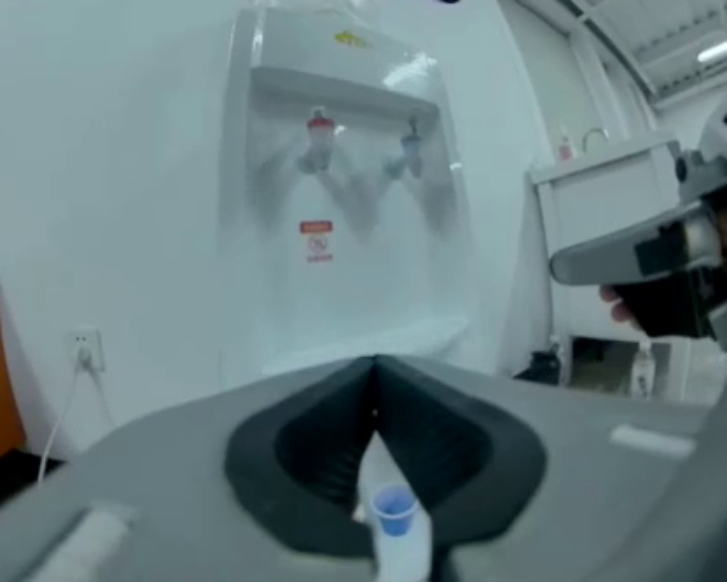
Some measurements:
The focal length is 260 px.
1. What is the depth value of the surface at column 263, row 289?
Around 236 millimetres.
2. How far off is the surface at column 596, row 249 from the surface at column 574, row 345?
Somewhere around 1099 millimetres.
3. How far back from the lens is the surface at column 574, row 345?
Maybe 927 millimetres.
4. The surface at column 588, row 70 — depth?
I'd estimate 1393 millimetres.
